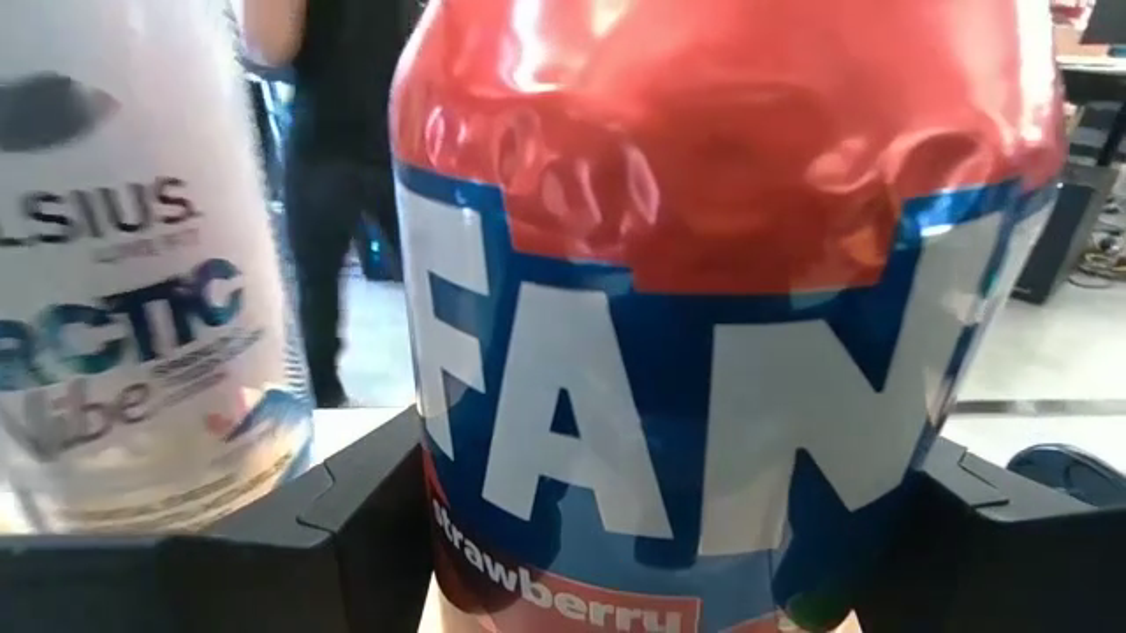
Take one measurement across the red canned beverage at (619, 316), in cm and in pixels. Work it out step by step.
Actual size ≈ 6.0 cm
Edge pixels: (412, 316), (989, 316)
Apparent size = 989 − 412 = 577 px
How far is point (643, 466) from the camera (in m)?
0.057
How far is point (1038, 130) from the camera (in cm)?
4.9
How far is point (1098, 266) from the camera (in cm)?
302.9
